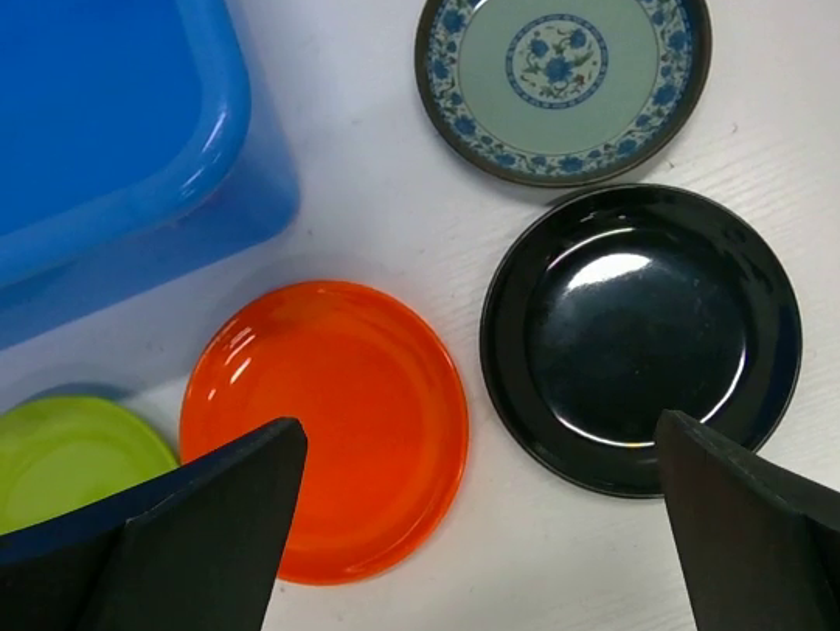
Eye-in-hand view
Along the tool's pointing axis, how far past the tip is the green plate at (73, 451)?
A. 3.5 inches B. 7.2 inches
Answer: A
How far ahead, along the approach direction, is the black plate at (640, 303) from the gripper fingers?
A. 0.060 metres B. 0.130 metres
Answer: B
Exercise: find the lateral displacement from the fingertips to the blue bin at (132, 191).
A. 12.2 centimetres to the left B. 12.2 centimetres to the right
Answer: A
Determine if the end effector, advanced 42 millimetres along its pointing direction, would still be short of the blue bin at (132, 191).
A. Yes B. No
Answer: A
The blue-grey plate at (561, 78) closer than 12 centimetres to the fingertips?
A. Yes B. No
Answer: B
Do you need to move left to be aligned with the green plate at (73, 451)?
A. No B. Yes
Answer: B
